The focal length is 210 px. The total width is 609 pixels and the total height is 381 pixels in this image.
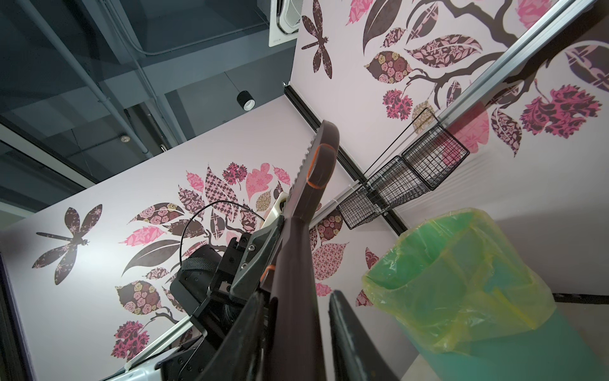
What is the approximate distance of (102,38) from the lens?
1933 millimetres

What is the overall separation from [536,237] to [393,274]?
318 mm

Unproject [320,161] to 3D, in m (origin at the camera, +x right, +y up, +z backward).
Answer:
(0.017, 0.013, -0.147)

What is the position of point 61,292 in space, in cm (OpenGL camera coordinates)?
(-62.9, -28.1, -57.3)

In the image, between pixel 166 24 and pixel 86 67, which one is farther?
pixel 166 24

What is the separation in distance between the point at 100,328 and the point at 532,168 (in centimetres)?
105.7

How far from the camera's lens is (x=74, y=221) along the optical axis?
641 millimetres

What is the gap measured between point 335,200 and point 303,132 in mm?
302

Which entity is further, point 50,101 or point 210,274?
point 50,101

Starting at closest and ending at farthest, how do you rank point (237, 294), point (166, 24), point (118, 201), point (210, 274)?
1. point (237, 294)
2. point (210, 274)
3. point (118, 201)
4. point (166, 24)

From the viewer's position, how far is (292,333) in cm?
7.3

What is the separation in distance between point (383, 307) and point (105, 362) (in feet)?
2.246

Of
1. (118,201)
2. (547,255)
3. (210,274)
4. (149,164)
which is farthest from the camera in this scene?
(149,164)

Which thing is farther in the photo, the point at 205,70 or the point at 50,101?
the point at 205,70

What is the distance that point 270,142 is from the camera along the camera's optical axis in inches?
33.27

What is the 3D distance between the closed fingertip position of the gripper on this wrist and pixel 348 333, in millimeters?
31

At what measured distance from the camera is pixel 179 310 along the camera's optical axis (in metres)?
0.599

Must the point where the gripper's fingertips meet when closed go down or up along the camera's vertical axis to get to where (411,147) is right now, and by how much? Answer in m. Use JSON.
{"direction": "up", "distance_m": 0.122}

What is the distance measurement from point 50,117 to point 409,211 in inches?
103.36

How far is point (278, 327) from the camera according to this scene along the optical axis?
75 millimetres

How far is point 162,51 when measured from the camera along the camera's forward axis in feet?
6.450

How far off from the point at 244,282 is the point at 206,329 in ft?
0.410

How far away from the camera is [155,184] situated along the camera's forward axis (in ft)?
2.353

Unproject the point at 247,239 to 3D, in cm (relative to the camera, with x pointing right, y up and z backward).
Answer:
(-5.3, -6.1, -23.7)

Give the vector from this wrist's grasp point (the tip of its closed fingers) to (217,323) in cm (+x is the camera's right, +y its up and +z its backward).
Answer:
(-10.0, -12.2, -18.2)

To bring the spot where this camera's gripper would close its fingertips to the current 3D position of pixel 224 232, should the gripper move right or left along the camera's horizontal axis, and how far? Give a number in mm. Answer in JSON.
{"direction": "left", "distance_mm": 230}

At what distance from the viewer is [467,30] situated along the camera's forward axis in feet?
1.313
